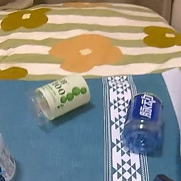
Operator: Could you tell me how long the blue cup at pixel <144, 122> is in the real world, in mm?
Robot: roughly 104 mm
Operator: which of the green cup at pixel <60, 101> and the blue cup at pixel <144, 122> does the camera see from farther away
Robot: the green cup
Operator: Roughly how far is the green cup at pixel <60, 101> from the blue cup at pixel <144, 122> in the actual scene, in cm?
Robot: roughly 14.5 cm
